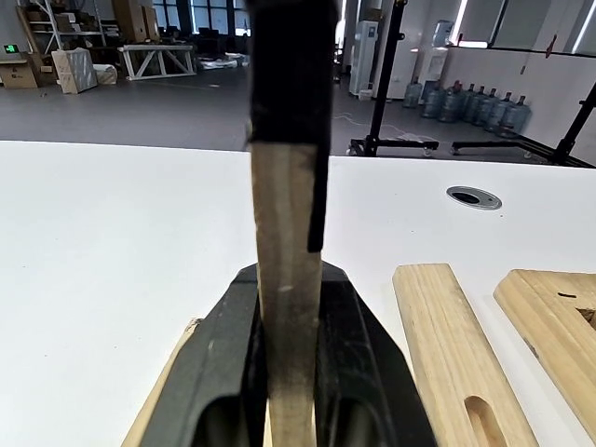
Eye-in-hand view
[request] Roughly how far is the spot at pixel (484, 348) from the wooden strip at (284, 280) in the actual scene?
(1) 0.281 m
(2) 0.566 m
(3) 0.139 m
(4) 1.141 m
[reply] (3)
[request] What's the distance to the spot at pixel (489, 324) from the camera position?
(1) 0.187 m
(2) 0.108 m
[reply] (1)
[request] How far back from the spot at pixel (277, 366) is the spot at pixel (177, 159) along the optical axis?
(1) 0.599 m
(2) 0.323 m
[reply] (2)
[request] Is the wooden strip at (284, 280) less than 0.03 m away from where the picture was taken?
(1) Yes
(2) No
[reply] (2)
